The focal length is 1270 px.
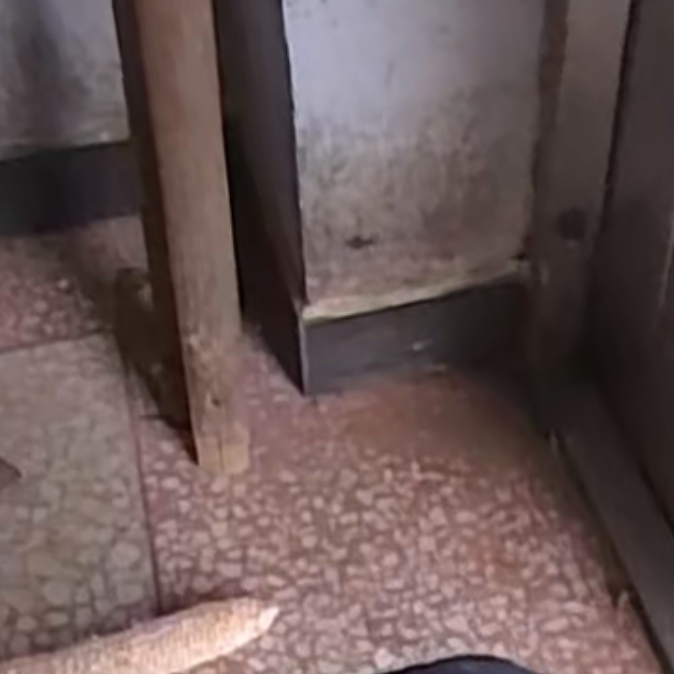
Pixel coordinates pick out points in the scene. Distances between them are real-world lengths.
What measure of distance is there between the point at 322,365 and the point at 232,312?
6.77 inches

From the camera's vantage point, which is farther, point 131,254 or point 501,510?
point 131,254

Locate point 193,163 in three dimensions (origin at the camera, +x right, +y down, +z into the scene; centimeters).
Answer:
(-10.4, -12.6, 91.4)

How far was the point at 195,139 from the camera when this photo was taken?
0.911m

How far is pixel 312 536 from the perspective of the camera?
103.8 centimetres

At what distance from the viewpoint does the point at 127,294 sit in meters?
1.228

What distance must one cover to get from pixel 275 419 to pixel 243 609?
0.191 metres

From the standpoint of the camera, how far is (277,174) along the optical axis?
1545 mm

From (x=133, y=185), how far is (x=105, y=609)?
0.483m

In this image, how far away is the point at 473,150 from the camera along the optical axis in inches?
40.60

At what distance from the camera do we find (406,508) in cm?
105.5

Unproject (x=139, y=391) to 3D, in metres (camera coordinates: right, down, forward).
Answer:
(-0.177, 0.048, 1.140)

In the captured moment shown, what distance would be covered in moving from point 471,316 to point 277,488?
23.1cm

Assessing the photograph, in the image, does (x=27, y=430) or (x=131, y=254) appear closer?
(x=27, y=430)

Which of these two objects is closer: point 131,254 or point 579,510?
point 579,510

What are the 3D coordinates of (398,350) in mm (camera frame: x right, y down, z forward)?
(55, 11, 1145)

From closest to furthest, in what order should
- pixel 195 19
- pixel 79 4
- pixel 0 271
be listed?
pixel 195 19 → pixel 79 4 → pixel 0 271

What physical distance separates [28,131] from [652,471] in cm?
66.8

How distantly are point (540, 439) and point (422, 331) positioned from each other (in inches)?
5.43

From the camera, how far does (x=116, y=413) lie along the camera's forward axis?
113.3 cm

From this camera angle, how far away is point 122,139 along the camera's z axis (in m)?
1.271

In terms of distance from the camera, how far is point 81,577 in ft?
3.330

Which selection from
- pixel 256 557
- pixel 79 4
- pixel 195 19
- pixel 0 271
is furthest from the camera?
pixel 0 271
